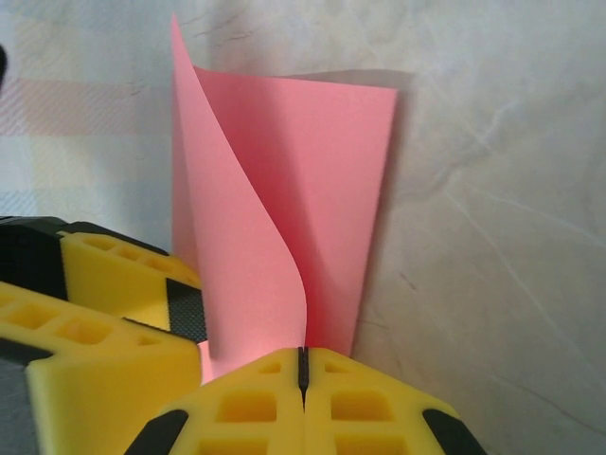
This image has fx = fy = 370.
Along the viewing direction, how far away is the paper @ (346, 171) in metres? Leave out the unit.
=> 0.087
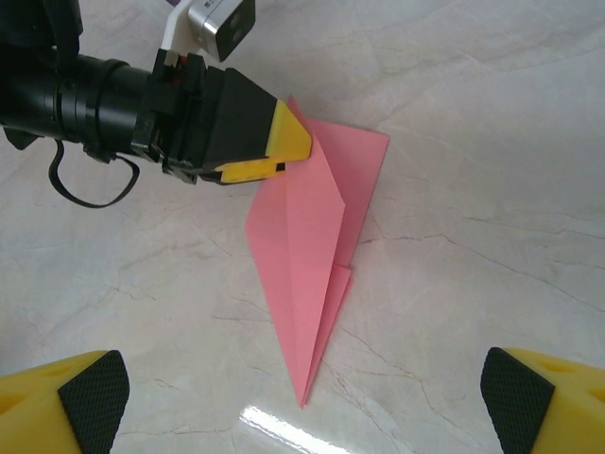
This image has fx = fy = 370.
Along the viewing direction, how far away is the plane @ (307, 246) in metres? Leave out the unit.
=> 0.241
